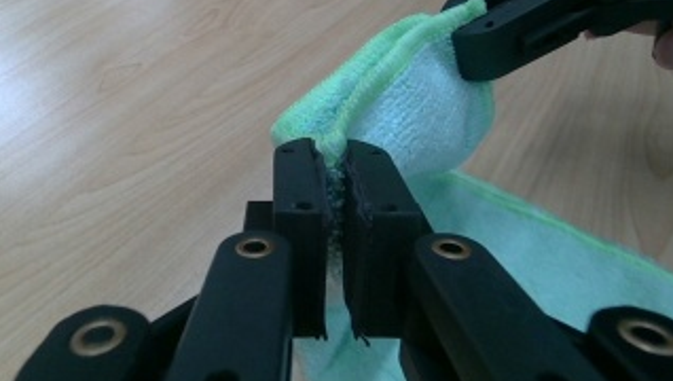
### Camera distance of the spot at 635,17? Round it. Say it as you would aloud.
Fifteen centimetres

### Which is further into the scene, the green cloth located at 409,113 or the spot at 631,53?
The spot at 631,53

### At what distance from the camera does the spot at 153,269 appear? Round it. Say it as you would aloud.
Nineteen centimetres

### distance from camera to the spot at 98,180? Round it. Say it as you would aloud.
Twenty-one centimetres

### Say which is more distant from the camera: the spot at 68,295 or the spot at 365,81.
The spot at 68,295

